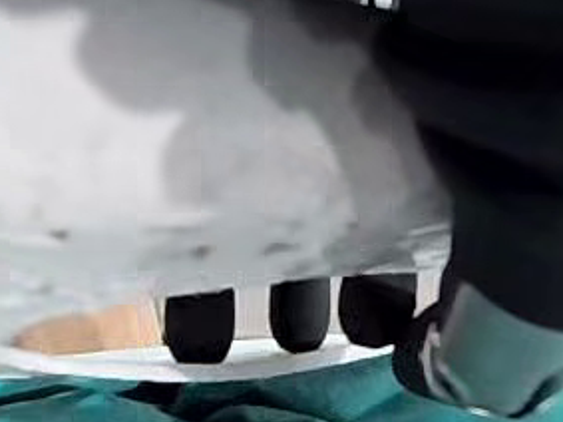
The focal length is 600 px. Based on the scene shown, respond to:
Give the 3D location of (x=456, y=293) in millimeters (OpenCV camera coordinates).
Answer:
(22, 11, 76)

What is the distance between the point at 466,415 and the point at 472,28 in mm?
90

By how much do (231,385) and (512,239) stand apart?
0.276ft

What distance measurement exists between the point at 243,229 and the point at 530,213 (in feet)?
0.10

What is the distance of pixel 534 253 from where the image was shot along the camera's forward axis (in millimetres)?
61

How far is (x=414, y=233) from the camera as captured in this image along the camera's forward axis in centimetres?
7.8

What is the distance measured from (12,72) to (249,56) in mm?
22

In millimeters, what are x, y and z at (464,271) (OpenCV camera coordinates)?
(22, 7, 71)

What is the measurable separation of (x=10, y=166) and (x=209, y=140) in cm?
1.8

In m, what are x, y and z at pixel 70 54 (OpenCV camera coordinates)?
(-0.019, -0.014, 0.055)

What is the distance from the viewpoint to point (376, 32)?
0.06 m

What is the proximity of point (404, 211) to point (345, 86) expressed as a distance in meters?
0.02

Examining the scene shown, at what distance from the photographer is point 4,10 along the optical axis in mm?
53

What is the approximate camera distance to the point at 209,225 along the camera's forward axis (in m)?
0.07

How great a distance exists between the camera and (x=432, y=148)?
0.06 m

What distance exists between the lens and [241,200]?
0.209 ft

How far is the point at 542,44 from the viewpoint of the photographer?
4.8 cm

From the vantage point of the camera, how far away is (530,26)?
1.86 inches
